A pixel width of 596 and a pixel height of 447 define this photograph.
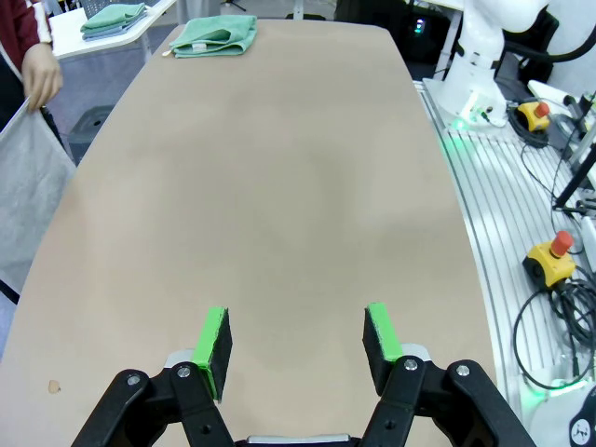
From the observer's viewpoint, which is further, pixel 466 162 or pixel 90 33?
pixel 90 33

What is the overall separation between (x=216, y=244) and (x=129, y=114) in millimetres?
353

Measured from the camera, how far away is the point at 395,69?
2.182ft

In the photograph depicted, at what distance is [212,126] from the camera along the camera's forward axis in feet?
1.729

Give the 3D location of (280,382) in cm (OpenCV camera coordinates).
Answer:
(-1.6, 15.1, 31.1)

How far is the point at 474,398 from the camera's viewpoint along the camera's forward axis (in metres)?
0.080

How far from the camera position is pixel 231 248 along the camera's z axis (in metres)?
0.396

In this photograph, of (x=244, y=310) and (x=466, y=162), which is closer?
(x=244, y=310)

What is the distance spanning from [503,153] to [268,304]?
28.75 inches

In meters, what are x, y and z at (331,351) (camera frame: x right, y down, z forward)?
(0.036, 0.125, 0.330)

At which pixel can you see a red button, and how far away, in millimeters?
(562,242), 467 millimeters

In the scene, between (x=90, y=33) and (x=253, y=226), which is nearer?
(x=253, y=226)

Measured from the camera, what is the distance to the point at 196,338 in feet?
1.092

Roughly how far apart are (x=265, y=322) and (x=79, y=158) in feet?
4.612

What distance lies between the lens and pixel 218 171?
1.530 ft

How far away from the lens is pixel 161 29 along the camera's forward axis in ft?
8.842

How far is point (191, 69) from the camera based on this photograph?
2.110 feet

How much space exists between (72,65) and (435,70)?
3308 mm
